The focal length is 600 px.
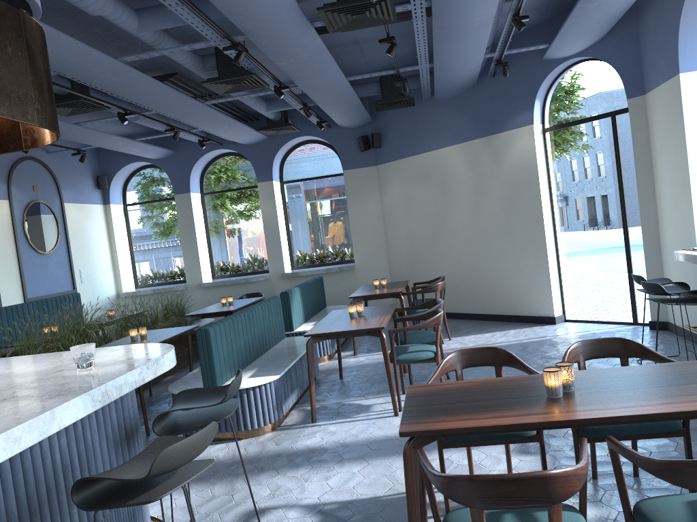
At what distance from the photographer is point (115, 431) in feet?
9.15

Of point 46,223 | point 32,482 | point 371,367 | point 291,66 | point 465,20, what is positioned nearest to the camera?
point 32,482

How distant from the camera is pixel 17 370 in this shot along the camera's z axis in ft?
9.70

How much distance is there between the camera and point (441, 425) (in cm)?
240

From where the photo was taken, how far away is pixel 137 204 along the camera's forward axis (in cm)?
1185

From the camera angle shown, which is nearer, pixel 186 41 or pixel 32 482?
pixel 32 482

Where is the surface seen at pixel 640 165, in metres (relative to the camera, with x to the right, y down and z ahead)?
(3.33, -1.09, 6.90)

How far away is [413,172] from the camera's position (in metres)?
9.90

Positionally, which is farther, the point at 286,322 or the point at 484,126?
the point at 484,126

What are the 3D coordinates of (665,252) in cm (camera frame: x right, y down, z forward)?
(353, -9, 672)

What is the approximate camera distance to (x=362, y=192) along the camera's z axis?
10.7 metres

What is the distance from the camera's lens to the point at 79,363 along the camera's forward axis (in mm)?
2754

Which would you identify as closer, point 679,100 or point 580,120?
point 679,100

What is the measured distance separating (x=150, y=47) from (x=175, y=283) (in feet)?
19.6

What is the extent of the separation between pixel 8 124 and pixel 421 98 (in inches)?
287

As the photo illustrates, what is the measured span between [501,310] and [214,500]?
5.92 meters

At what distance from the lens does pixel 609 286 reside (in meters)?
7.62

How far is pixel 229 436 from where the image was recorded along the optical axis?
195 inches

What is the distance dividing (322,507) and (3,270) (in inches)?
279

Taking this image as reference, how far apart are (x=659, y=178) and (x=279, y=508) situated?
5.45 m

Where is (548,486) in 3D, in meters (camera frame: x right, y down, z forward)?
(0.60, 0.67, 1.79)

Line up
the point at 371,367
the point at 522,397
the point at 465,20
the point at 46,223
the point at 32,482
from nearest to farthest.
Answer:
the point at 32,482 < the point at 522,397 < the point at 465,20 < the point at 371,367 < the point at 46,223

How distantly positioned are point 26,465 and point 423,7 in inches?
188
